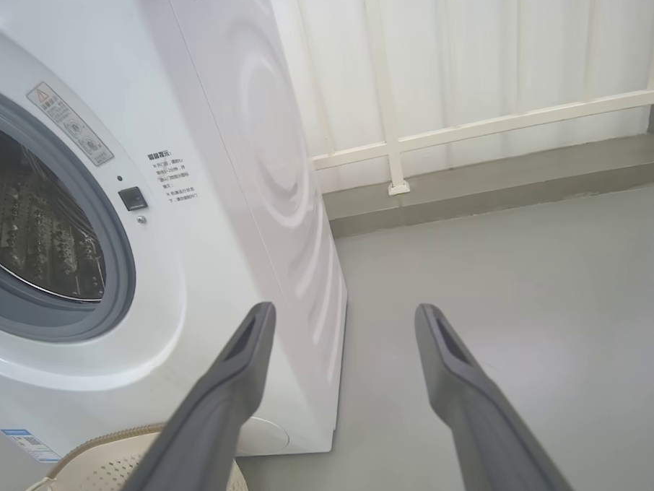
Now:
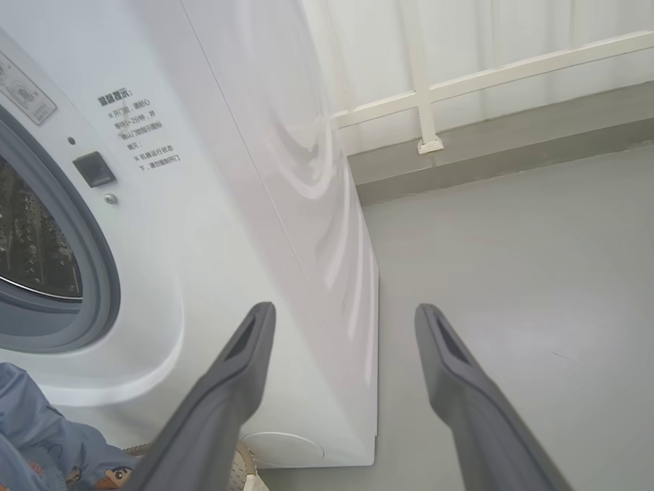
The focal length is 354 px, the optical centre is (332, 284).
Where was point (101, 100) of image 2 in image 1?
[149, 156]
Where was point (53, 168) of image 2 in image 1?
[102, 196]
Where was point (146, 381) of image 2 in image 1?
[144, 369]
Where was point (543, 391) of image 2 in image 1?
hidden
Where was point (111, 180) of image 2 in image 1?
[144, 206]
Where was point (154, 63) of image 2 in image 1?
[188, 137]
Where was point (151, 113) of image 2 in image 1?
[183, 167]
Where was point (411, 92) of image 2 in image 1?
[383, 143]
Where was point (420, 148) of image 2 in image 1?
[390, 190]
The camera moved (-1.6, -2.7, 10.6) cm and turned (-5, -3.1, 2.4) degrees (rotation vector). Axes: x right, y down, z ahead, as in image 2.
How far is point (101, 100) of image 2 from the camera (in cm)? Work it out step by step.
In image 1: (149, 156)
Lens distortion: small
Without the rotation = (149, 156) rotated by (5, 3.1, -2.4) degrees = (161, 131)
Shift in x = 161 - 101 = 60 px
Pixels from centre = 161 - 332 = -171 px
Depth = (focal length * move right - pixels from centre * move ahead) / shift = (354 * (-1.6) - (-171) * 10.6) / 60 = (-566.4 - (-1812.6)) / 60 = 1246.2 / 60 = 20.8 cm
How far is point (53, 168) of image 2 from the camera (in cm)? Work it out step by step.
In image 1: (102, 196)
Lens distortion: small
Without the rotation = (102, 196) rotated by (5, 3.1, -2.4) degrees = (119, 175)
Shift in x = 119 - 53 = 66 px
Pixels from centre = 119 - 332 = -213 px
Depth = (focal length * move right - pixels from centre * move ahead) / shift = (354 * (-1.6) - (-213) * 10.6) / 66 = (-566.4 - (-2257.8)) / 66 = 1691.4 / 66 = 25.6 cm
